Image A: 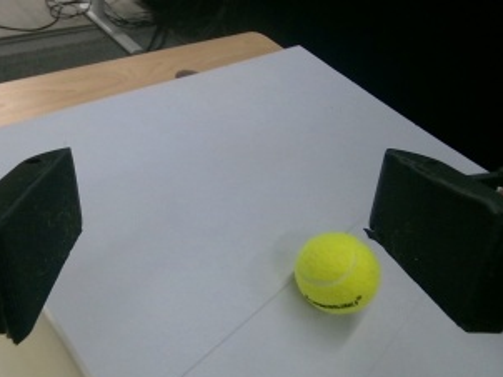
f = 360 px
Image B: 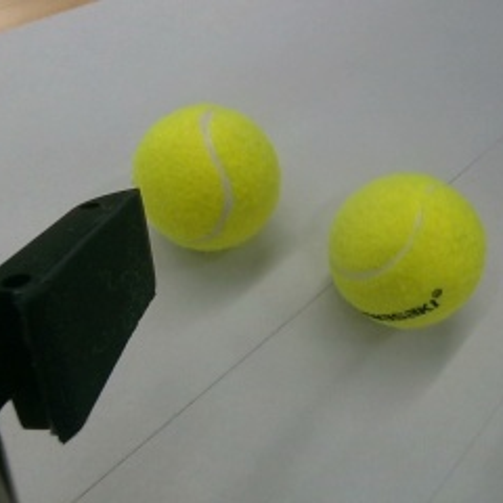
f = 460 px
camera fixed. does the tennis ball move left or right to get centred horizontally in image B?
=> left
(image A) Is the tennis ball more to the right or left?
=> right
